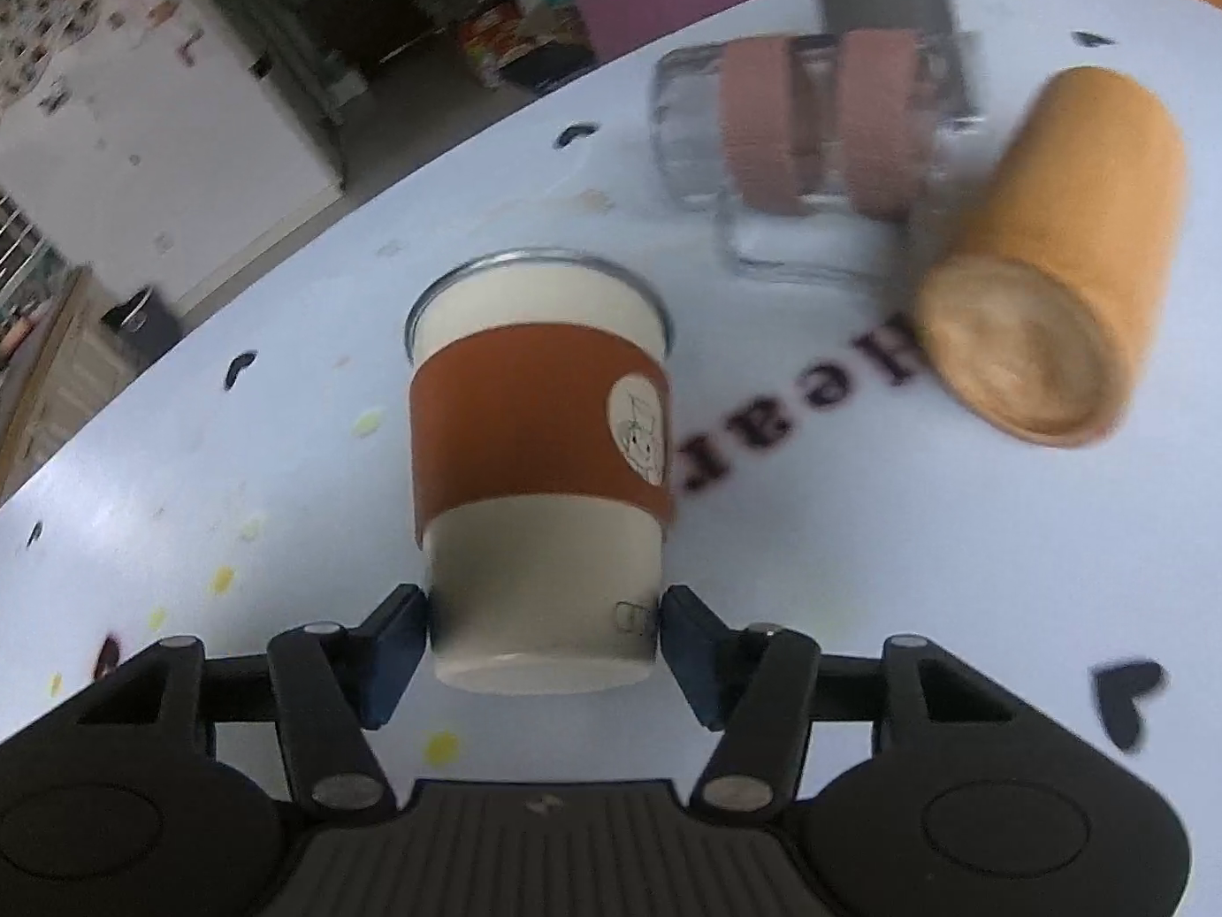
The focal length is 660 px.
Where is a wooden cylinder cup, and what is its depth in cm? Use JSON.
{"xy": [1057, 271], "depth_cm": 10.7}
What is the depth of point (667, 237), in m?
0.27
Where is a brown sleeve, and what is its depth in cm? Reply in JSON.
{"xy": [539, 455], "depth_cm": 13.8}
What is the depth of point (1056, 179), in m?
0.12
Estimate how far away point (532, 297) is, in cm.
15.2
